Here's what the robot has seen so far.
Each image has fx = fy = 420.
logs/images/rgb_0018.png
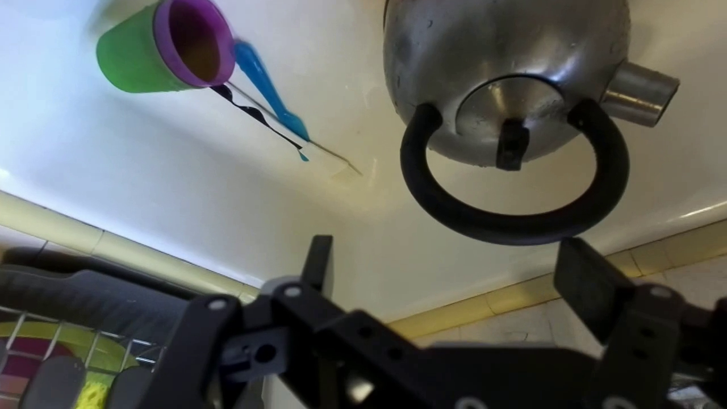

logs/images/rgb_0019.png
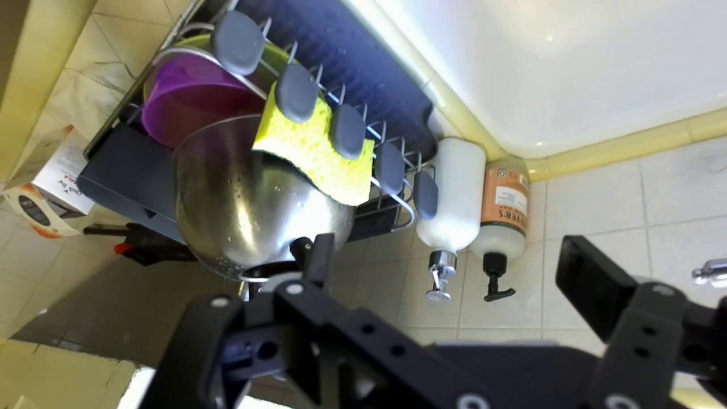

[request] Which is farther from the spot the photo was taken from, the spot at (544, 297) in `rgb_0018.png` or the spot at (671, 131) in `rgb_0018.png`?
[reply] The spot at (544, 297) in `rgb_0018.png`
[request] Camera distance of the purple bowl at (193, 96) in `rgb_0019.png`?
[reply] 40.0 centimetres
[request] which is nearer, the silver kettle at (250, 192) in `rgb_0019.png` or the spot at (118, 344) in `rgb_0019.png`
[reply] The silver kettle at (250, 192) in `rgb_0019.png`
